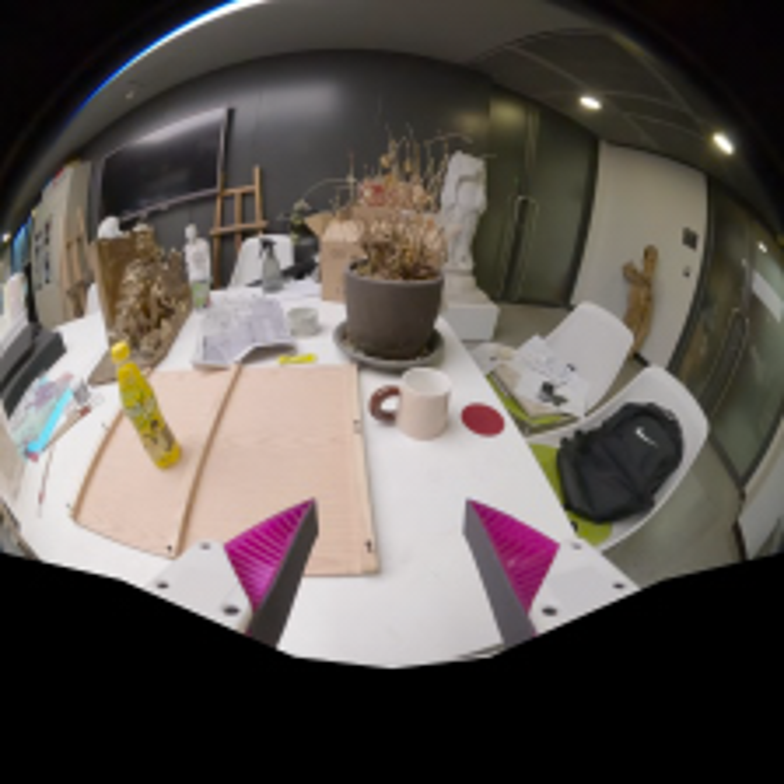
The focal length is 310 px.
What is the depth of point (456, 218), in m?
2.059
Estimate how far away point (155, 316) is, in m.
0.701
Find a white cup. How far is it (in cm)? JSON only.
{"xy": [421, 411], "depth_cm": 49.9}
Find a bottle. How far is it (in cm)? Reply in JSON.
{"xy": [138, 397], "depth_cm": 32.6}
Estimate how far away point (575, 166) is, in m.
2.338
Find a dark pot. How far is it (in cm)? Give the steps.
Position in the image: (386, 320)
Endpoints: (346, 307), (432, 321)
Size in pixels = √((432 − 346)² + (321 − 307)²) = 87 px
Physical size ≈ 19.2 cm
Depth = focal length × physical size ÷ size in pixels = 310 × 19.2 ÷ 87 = 68.4 cm
